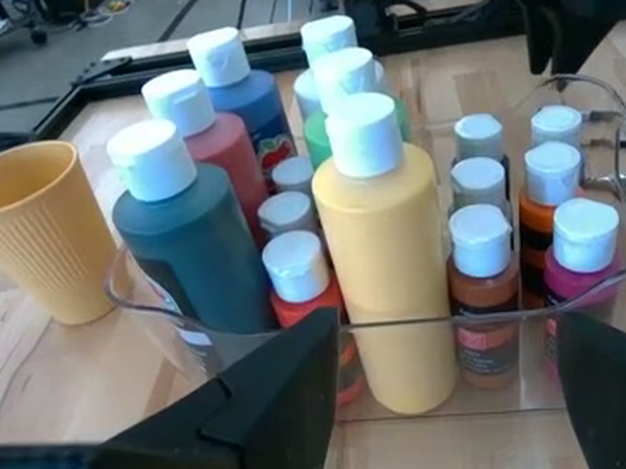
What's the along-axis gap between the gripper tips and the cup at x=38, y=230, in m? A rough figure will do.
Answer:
0.22 m
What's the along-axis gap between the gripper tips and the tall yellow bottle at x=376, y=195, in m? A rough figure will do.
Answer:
0.10 m
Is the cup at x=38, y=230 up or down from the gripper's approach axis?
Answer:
down
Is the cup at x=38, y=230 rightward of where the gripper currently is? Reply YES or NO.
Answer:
NO
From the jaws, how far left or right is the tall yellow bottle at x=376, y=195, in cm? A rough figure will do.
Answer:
left: 2 cm
